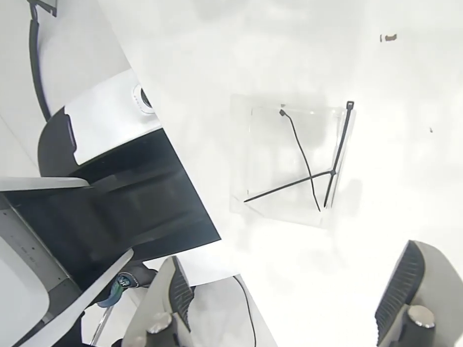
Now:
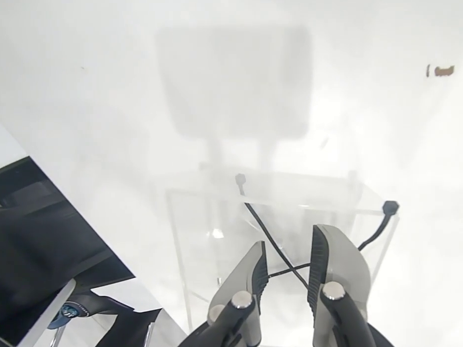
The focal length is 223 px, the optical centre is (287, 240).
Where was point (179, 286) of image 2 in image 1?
[224, 201]
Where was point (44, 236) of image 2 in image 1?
[118, 209]
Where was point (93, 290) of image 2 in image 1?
[145, 263]
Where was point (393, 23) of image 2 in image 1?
[358, 12]
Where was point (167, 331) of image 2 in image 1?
[196, 321]
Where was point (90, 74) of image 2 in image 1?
[193, 54]
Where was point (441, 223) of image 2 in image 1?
[405, 144]
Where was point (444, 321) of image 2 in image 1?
[419, 235]
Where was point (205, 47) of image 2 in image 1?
[255, 34]
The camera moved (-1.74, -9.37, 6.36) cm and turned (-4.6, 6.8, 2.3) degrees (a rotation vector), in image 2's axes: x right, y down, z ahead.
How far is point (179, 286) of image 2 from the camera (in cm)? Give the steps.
Same point in image 1: (224, 201)
Lens distortion: small
With the camera's turn undone = (224, 201) rotated by (4.6, -6.8, -2.3) degrees = (191, 183)
Parallax in y = 183 - 286 = -103 px
Pixels from centre = 183 - 240 = -57 px
Depth = (focal length * move down - pixels from centre * move ahead) / parallax = (223 * (-9.37) - (-57) * 6.36) / (-103) = (-2089.51 - (-362.52)) / (-103) = -1726.99 / (-103) = 16.8 cm
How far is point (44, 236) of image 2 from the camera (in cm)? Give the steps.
Same point in image 1: (118, 209)
Lens distortion: small
With the camera's turn undone = (118, 209) rotated by (4.6, -6.8, -2.3) degrees = (67, 194)
Parallax in y = 194 - 236 = -42 px
Pixels from centre = 194 - 240 = -46 px
Depth = (focal length * move down - pixels from centre * move ahead) / parallax = (223 * (-9.37) - (-46) * 6.36) / (-42) = (-2089.51 - (-292.56)) / (-42) = -1796.95 / (-42) = 42.8 cm
